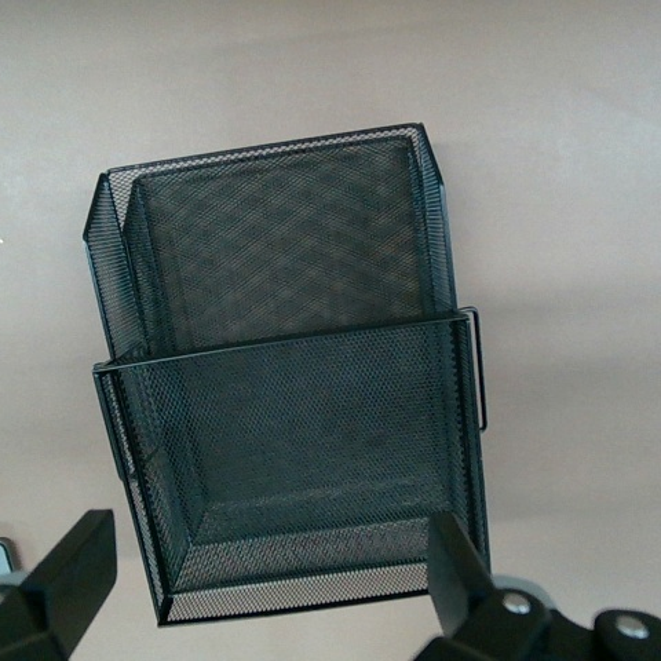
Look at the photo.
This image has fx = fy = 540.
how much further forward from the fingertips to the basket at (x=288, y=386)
337 mm.

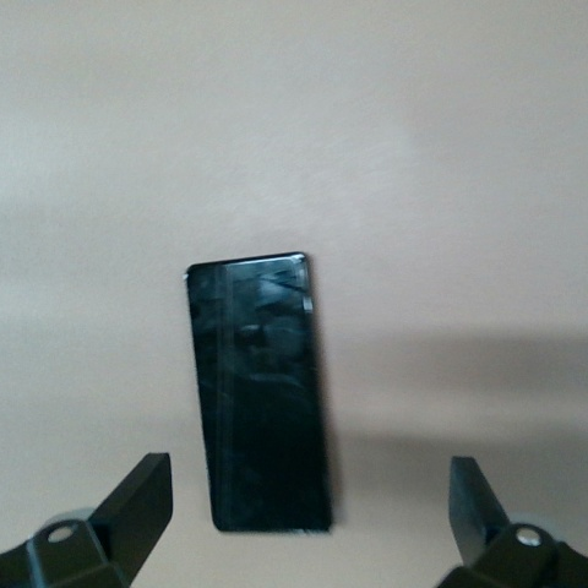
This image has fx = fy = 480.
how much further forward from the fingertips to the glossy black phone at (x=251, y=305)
115 mm.

